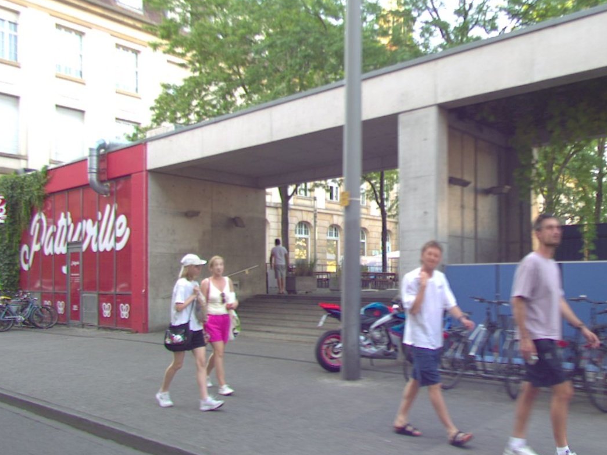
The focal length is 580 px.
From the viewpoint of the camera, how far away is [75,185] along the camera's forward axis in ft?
62.7

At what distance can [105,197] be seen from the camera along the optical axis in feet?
59.0

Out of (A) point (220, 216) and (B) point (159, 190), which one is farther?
(A) point (220, 216)

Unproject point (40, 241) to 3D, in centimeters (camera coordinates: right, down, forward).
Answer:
(-874, 51, 2110)

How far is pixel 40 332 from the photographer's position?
1812 centimetres

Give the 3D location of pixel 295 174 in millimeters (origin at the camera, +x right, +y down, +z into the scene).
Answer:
(-186, -1490, 17386)

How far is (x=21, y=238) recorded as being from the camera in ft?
73.6

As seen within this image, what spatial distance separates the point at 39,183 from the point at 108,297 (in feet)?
18.7

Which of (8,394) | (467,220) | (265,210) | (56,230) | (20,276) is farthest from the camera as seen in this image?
(20,276)

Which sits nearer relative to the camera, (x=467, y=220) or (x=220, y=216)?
(x=467, y=220)

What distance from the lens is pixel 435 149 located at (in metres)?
9.47

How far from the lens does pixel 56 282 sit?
65.6ft

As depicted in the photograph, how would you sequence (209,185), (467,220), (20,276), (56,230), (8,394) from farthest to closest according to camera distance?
1. (20,276)
2. (56,230)
3. (209,185)
4. (467,220)
5. (8,394)

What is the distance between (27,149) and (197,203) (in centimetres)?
2133

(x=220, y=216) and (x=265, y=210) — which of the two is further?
(x=265, y=210)

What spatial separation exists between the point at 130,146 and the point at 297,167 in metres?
4.48

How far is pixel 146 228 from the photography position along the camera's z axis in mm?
16019

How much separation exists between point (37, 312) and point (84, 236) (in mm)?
2789

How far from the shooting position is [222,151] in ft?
44.8

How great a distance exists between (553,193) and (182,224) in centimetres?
1022

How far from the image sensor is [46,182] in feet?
67.6

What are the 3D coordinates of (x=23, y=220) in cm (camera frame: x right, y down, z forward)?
(-963, -17, 2196)

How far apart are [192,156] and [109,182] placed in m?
4.28
